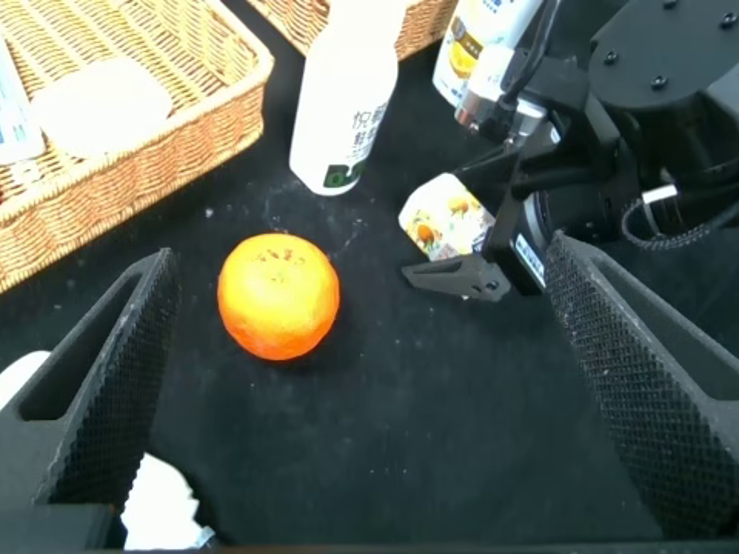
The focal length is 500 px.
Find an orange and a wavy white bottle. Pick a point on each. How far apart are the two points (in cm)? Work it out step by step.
Orange: pixel (277, 282), depth ~ 27.0 cm
Wavy white bottle: pixel (350, 68), depth ~ 29.3 cm
Offset across the image ~ 13.2 cm
Depth offset = 29.3 - 27.0 = 2.3 cm
Straight-line distance = sqrt(offset across the image**2 + depth offset**2) = sqrt(13.2**2 + 2.3**2) = 13.4 cm
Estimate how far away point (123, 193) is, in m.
0.326
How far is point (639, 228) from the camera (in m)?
0.250
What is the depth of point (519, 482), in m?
0.310
